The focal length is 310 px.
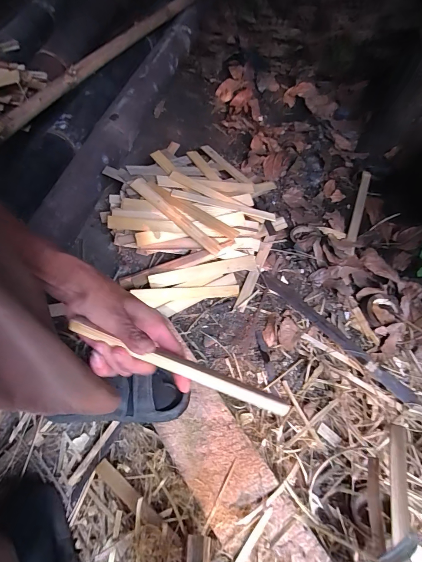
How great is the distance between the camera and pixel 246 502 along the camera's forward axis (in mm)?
454

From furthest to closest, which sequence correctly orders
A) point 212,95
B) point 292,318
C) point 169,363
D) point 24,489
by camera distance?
point 212,95
point 292,318
point 24,489
point 169,363

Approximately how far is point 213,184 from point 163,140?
0.304 m

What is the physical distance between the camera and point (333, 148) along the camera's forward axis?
94.3 centimetres

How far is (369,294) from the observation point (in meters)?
0.697

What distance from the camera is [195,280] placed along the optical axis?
2.098ft

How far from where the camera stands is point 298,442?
1.741 ft

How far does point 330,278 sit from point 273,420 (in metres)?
0.344

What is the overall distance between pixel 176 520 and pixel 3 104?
2.859 ft

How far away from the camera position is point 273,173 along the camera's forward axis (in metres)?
0.861

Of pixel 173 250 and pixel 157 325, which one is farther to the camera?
pixel 173 250

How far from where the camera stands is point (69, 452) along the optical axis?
0.516 m

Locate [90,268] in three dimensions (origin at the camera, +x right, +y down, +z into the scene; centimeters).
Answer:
(-13.2, -1.3, 33.4)

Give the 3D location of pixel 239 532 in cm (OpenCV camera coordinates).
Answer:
(4.2, 36.8, 43.7)

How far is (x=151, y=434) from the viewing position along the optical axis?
0.524 metres

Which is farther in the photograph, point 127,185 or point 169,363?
point 127,185

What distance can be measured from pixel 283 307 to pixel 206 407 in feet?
0.882

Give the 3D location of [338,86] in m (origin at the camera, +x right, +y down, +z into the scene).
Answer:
(0.443, -0.675, 1.099)

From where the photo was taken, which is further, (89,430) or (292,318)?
(292,318)

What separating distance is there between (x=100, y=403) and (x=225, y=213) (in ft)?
1.465

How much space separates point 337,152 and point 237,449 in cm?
86.8

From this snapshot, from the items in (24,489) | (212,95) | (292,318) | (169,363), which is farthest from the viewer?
(212,95)

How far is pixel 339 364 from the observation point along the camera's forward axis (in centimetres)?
61.8
